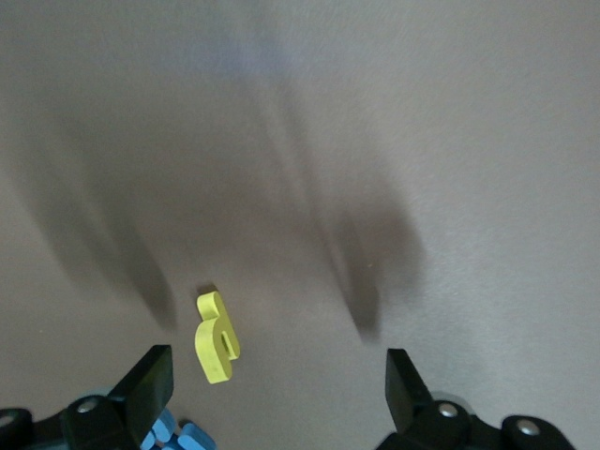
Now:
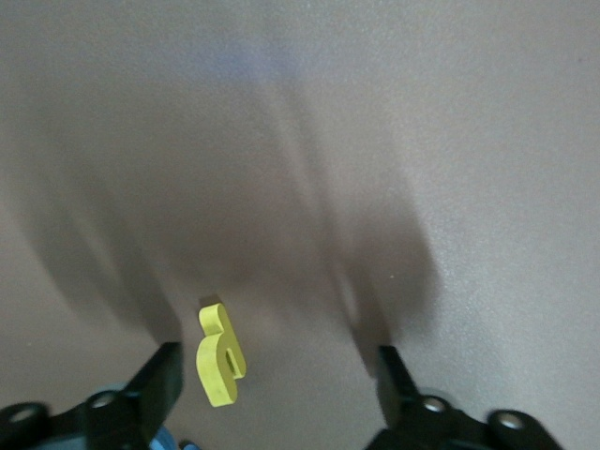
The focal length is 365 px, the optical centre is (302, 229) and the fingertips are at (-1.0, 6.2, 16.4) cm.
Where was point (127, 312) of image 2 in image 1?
[128, 296]
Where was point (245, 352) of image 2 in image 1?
[239, 334]
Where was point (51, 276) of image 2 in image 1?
[58, 261]
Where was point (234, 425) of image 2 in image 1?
[230, 401]
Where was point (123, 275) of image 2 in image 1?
[125, 262]
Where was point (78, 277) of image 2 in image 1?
[83, 264]
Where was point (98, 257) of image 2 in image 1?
[103, 246]
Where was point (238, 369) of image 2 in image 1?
[233, 351]
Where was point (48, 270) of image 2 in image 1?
[56, 256]
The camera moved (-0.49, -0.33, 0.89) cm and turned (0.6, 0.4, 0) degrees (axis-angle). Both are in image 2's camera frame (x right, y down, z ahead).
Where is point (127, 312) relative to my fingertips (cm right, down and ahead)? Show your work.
Same point in image 1: (128, 296)
Lens distortion: small
With the camera's turn undone = (128, 296) rotated by (-0.6, -0.4, 0) degrees = (125, 300)
Shift in y = 300 − 312 = -12 px
Pixels from centre = 300 − 229 = 71 px
Depth = (focal length × move down − pixels from centre × move ahead) / shift = (365 × (-0.33) − 71 × 0.89) / (-12) = (-120.45 − 63.19) / (-12) = -183.64 / (-12) = 15.3 cm
Right of the camera = (x − centre x) × depth / focal length = (127 − 302) × 15.3 / 365 = -7.3 cm
Down from the camera = (y − centre y) × depth / focal length = (312 − 229) × 15.3 / 365 = 3.5 cm
From the fingertips = (right, down, depth) − fingertips = (-7.3, 3.5, 15.3) − (-1.0, 6.2, 16.4) = (-6.3, -2.7, -1.1) cm
Between the fingers? no
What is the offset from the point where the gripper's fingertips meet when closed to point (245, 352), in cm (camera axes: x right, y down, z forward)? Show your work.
Same point in image 1: (239, 334)
Lens distortion: small
With the camera's turn undone = (239, 334) rotated by (-0.6, -0.4, 0) degrees = (236, 338)
Shift in y = 338 − 352 = -14 px
Pixels from centre = 338 − 229 = 109 px
Depth = (focal length × move down − pixels from centre × move ahead) / shift = (365 × (-0.33) − 109 × 0.89) / (-14) = (-120.45 − 97.01) / (-14) = -217.46 / (-14) = 15.5 cm
Right of the camera = (x − centre x) × depth / focal length = (245 − 302) × 15.5 / 365 = -2.4 cm
Down from the camera = (y − centre y) × depth / focal length = (352 − 229) × 15.5 / 365 = 5.2 cm
From the fingertips = (right, down, depth) − fingertips = (-2.4, 5.2, 15.5) − (-1.0, 6.2, 16.4) = (-1.4, -1.0, -0.9) cm
Between the fingers? maybe
